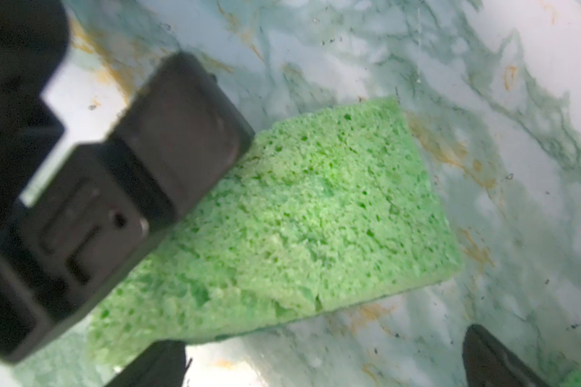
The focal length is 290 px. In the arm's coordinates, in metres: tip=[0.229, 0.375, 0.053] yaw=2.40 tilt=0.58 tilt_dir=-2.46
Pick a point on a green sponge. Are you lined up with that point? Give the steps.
Green sponge: at (290, 218)
Where the gripper would land: (312, 305)
Gap right in the picture ≈ -0.009 m
Gap up in the picture ≈ 0.038 m
Picture right, in the arm's axes = (cos(yaw), sin(yaw)) = (cos(2.40), sin(2.40)) = (-0.737, 0.675)
Picture up, in the arm's axes = (-sin(yaw), cos(yaw)) = (-0.675, -0.737)
Move = gap right × picture right + gap up × picture up = -0.009 × (-0.737, 0.675) + 0.038 × (-0.675, -0.737) = (-0.019, -0.034) m
New position = tip + move = (0.229, 0.375) + (-0.019, -0.034) = (0.210, 0.341) m
Distance to move = √((-0.019)² + (-0.034)²) = 0.039 m
Lined up (within 0.02 m)? 0.039 ≥ 0.02, so no
